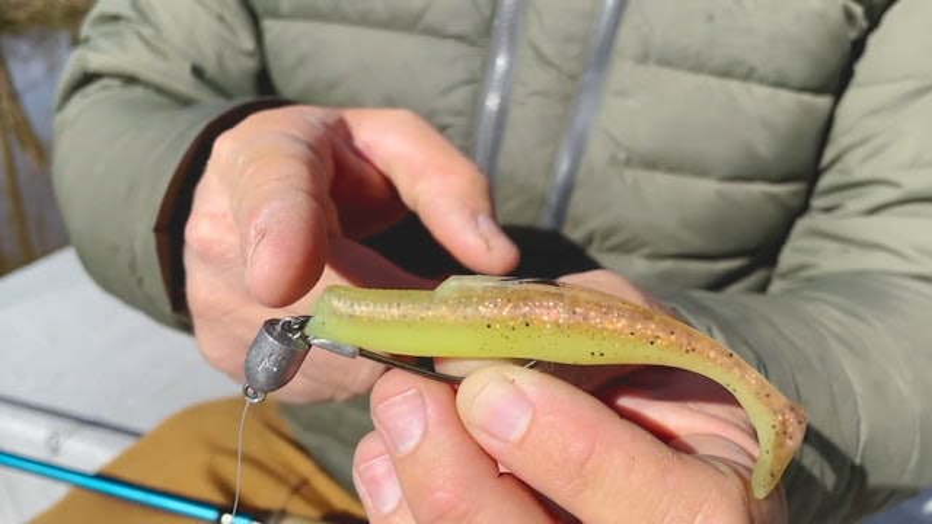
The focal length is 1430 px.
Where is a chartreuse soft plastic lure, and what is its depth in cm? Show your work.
Location: (554, 338)
Opposite edges: (326, 290), (803, 412)
Size in the image = √((803 − 326)² + (412 − 290)²) = 492 px
Real size ≈ 10.5 cm
Depth = focal length × real size ÷ size in the image = 1430 × 10.5 ÷ 492 = 30.5 cm
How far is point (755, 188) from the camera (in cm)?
44.7
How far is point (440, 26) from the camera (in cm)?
44.2
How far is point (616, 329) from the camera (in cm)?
30.3
